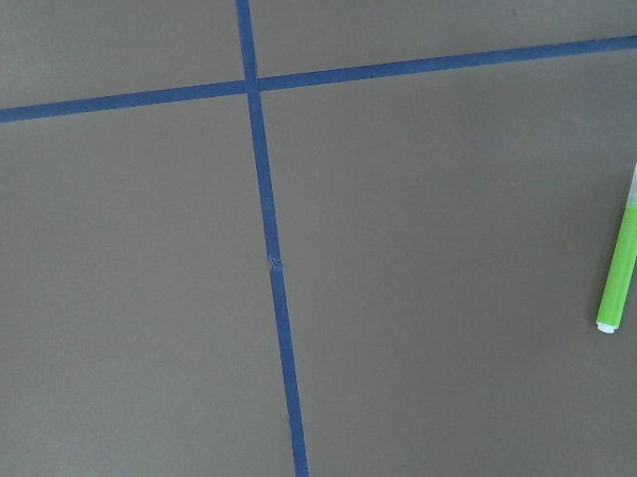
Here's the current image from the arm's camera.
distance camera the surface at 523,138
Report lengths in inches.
15.1 inches.
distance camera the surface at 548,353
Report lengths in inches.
15.3 inches.
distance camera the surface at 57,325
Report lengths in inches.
14.7 inches.
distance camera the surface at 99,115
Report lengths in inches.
14.6 inches.
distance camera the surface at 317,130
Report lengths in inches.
14.9 inches.
